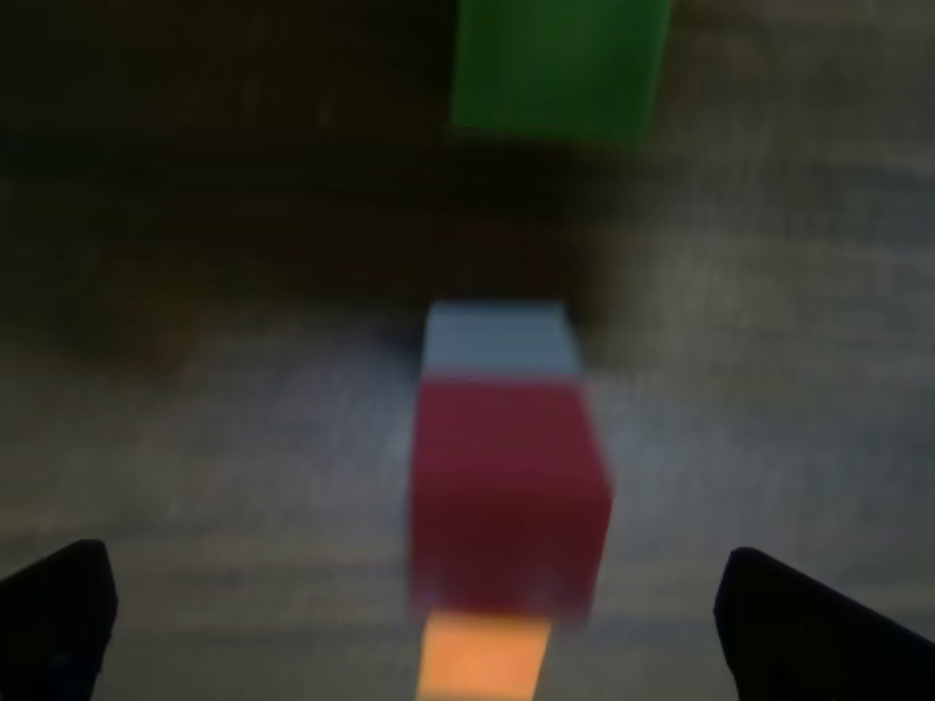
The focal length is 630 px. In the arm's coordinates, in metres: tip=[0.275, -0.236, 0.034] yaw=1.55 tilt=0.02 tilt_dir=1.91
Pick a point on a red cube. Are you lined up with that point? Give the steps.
Red cube: pixel (509, 489)
Spot straight below the gripper: (417, 426)
Offset right in the image ~ 0.012 m
Offset up in the image ~ 0.026 m (as if seen from straight overhead; perspective puts the point's pixel below the landing spot)
Image right, in the arm's axes = (cos(yaw), sin(yaw)) = (cos(1.55), sin(1.55)) = (0.021, 1.000)
Image up, in the arm's axes = (-sin(yaw), cos(yaw)) = (-1.000, 0.021)
Move = offset right * image right + offset up * image up = 0.012 * (0.021, 1.000) + 0.026 * (-1.000, 0.021) = (-0.026, 0.013) m
Target = tip + move = (0.275, -0.236) + (-0.026, 0.013) = (0.249, -0.223) m
Distance to move = sqrt((-0.026)**2 + 0.013**2) = 0.029 m
Lined up (within 0.02 m)? 0.029 >= 0.02, so no
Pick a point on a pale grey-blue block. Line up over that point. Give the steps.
Pale grey-blue block: pixel (499, 337)
Spot straight below the gripper: (417, 426)
Offset right in the image ~ 0.014 m
Offset up in the image ~ 0.028 m
Image right, in the arm's axes = (cos(yaw), sin(yaw)) = (cos(1.55), sin(1.55)) = (0.021, 1.000)
Image up, in the arm's axes = (-sin(yaw), cos(yaw)) = (-1.000, 0.021)
Move = offset right * image right + offset up * image up = 0.014 * (0.021, 1.000) + 0.028 * (-1.000, 0.021) = (-0.028, 0.015) m
Target = tip + move = (0.275, -0.236) + (-0.028, 0.015) = (0.247, -0.221) m
Distance to move = sqrt((-0.028)**2 + 0.015**2) = 0.032 m
Lined up before the move (within 0.02 m)? 0.032 >= 0.02, so no
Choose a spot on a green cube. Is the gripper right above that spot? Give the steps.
Green cube: pixel (558, 69)
Spot straight below the gripper: (417, 426)
Offset right in the image ~ 0.019 m
Offset up in the image ~ 0.071 m
Image right, in the arm's axes = (cos(yaw), sin(yaw)) = (cos(1.55), sin(1.55)) = (0.021, 1.000)
Image up, in the arm's axes = (-sin(yaw), cos(yaw)) = (-1.000, 0.021)
Move = offset right * image right + offset up * image up = 0.019 * (0.021, 1.000) + 0.071 * (-1.000, 0.021) = (-0.071, 0.020) m
Target = tip + move = (0.275, -0.236) + (-0.071, 0.020) = (0.204, -0.216) m
Distance to move = sqrt((-0.071)**2 + 0.020**2) = 0.074 m
Lined up (within 0.02 m)? 0.074 >= 0.02, so no
